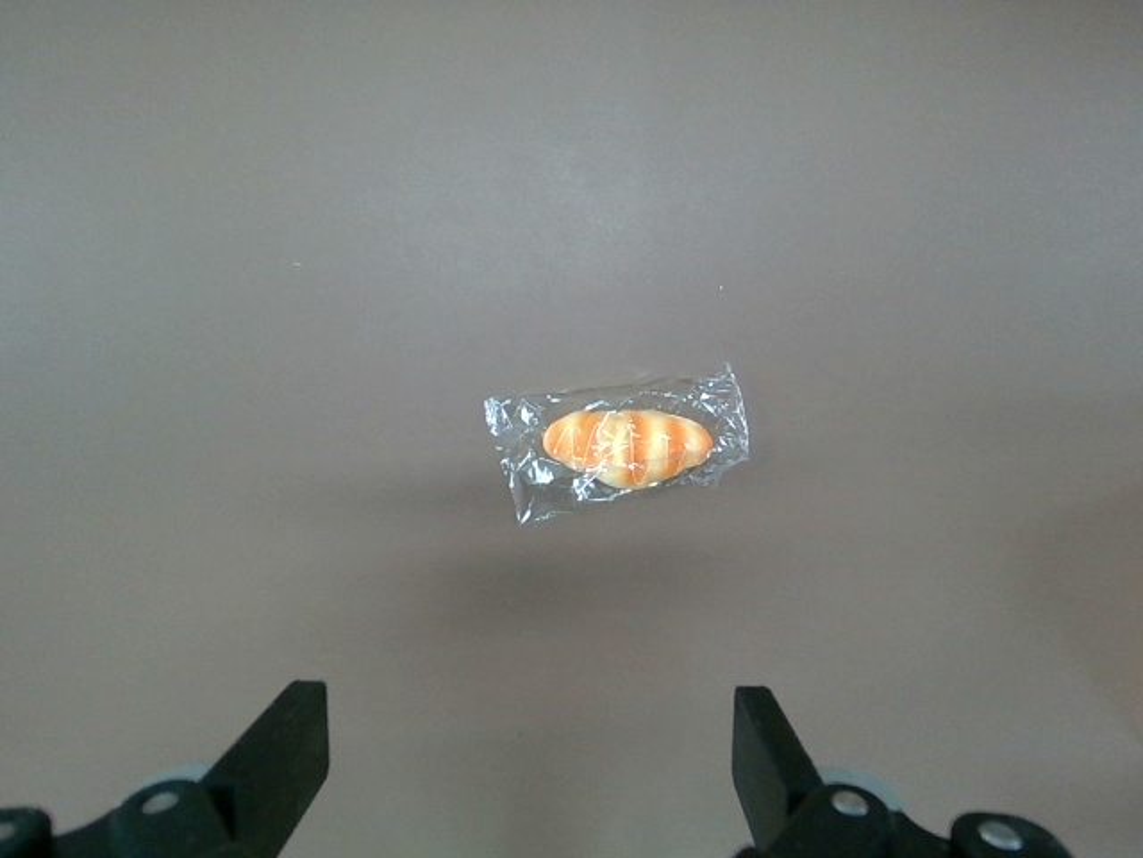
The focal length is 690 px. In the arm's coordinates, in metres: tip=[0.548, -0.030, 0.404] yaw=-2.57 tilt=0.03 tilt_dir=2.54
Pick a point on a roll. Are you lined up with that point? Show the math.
Roll: at (624, 445)
Going straight down, the gripper lands at: (552, 405)
Gap right in the picture: about 0.057 m
Gap up in the picture: about -0.030 m
Picture right, in the arm's axes = (cos(yaw), sin(yaw)) = (cos(-2.57), sin(-2.57)) = (-0.841, -0.541)
Picture up, in the arm's axes = (-sin(yaw), cos(yaw)) = (0.541, -0.841)
Move = gap right * picture right + gap up * picture up = 0.057 * (-0.841, -0.541) + (-0.030) * (0.541, -0.841) = (-0.064, -0.006) m
Target = tip + move = (0.548, -0.030) + (-0.064, -0.006) = (0.484, -0.036) m
Distance to move = sqrt((-0.064)^2 + (-0.006)^2) = 0.064 m
Lined up (within 0.02 m)? 0.064 >= 0.02, so no
